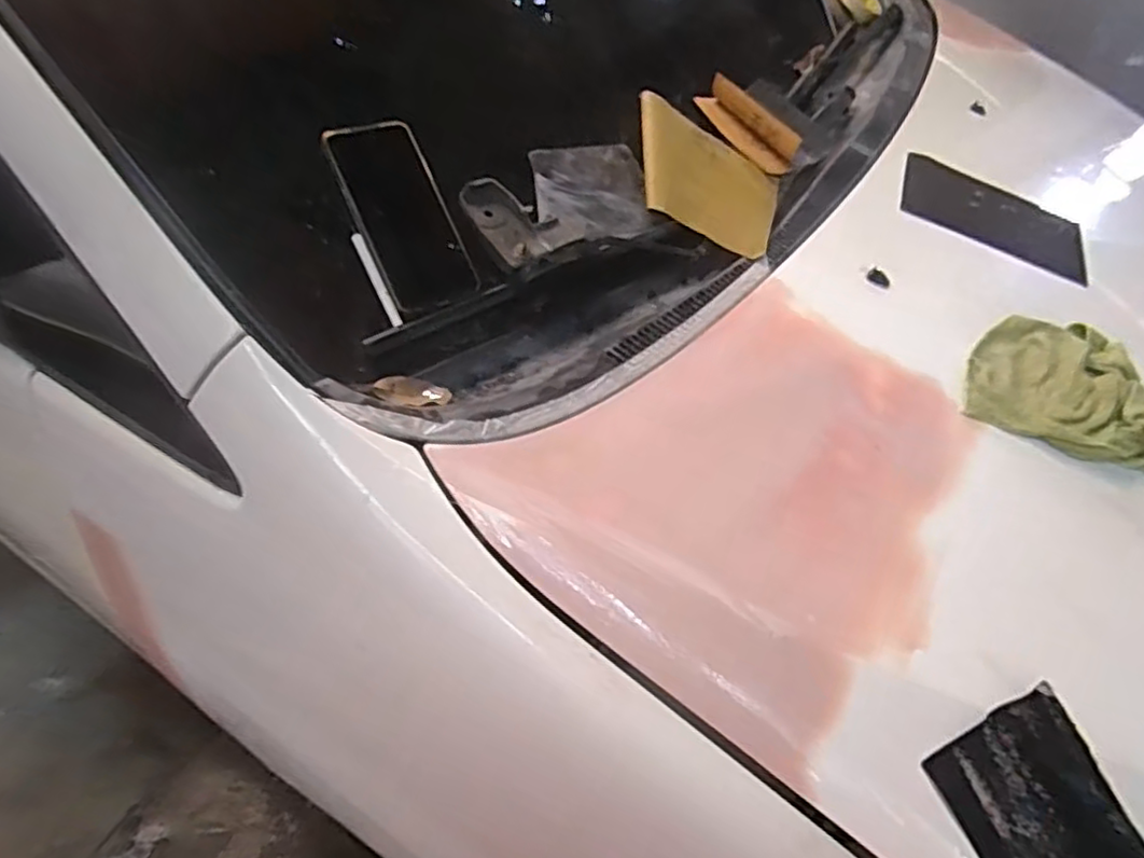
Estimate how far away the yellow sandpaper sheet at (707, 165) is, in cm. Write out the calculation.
Opposite edges: (644, 91), (761, 256)
Real size ≈ 21.5 cm
Size in pixels = √((761 - 644)² + (256 - 91)²) = 202 px
Focal length ≈ 710 px
Distance from the camera = focal length × real size / size in pixels = 710 × 21.5 / 202 = 75.6 cm
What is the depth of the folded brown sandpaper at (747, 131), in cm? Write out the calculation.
Opposite edges: (695, 97), (789, 172)
Real size ≈ 14.0 cm
Size in pixels = √((789 - 695)² + (172 - 97)²) = 120 px
Distance from the camera = focal length × real size / size in pixels = 710 × 14.0 / 120 = 82.8 cm
